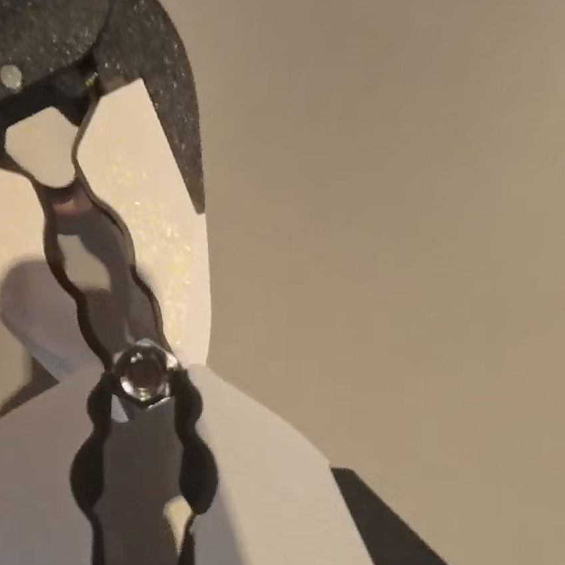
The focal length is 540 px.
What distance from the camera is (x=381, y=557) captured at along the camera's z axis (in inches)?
3.01

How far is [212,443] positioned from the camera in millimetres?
96

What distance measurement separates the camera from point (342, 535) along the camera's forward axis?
0.080 meters

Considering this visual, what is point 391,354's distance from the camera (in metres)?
0.299

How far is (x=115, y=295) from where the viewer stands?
272 millimetres

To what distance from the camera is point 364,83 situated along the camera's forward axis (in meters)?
0.349

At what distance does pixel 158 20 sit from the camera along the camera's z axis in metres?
0.167

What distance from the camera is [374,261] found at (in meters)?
0.314

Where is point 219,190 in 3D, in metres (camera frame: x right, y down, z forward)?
(-0.036, -0.046, 0.306)

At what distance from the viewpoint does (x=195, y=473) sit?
0.311 ft
